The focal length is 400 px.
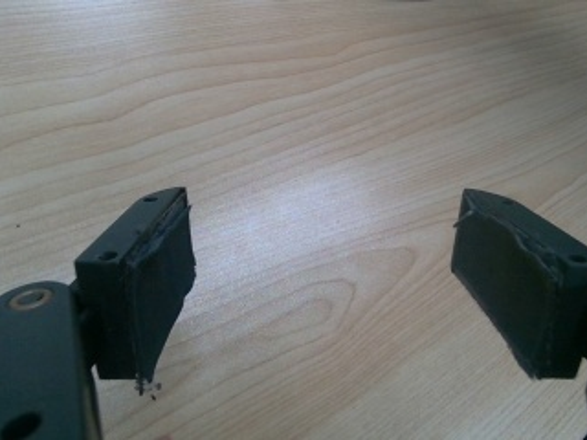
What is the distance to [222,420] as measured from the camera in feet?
0.416

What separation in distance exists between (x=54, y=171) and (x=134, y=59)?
0.231ft

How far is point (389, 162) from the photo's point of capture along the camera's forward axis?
203 mm

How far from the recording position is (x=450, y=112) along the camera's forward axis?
0.238 metres

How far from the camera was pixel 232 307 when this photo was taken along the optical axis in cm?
14.5

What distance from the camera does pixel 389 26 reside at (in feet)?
0.868

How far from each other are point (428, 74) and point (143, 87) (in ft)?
0.563

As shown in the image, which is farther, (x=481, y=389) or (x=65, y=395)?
(x=481, y=389)

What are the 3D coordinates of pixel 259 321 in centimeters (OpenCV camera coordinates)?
(-1.2, 3.7, 14.5)

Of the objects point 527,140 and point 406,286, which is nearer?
point 406,286

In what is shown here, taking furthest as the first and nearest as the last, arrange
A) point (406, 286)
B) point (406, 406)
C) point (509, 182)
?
point (509, 182) → point (406, 286) → point (406, 406)

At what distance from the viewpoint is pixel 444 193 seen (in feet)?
0.670

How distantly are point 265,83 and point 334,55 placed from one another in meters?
0.054

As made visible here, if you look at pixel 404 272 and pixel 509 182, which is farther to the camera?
pixel 509 182

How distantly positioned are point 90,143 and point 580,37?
0.405 meters

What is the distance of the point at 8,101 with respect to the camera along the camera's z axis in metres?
0.159

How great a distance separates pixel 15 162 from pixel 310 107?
13.2cm

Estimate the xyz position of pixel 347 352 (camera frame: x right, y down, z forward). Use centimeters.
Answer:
(2.0, 5.0, 14.9)

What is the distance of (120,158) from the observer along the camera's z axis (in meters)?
0.161

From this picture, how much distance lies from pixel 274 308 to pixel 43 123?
0.118m

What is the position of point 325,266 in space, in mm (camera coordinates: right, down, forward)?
(13, 19, 164)

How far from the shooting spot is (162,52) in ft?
0.639

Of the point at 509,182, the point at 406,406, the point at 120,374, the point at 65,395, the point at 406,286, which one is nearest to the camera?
the point at 65,395
